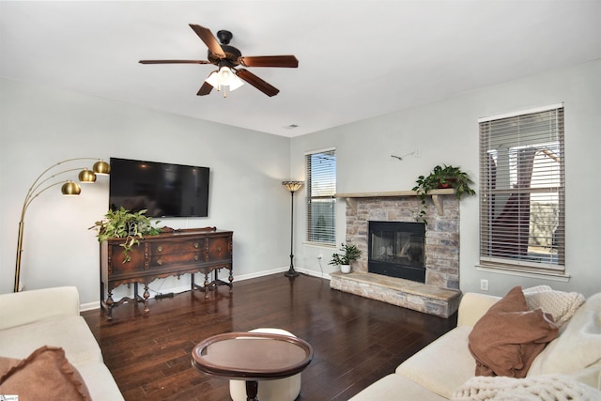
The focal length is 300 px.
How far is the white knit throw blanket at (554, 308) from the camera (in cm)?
170.0
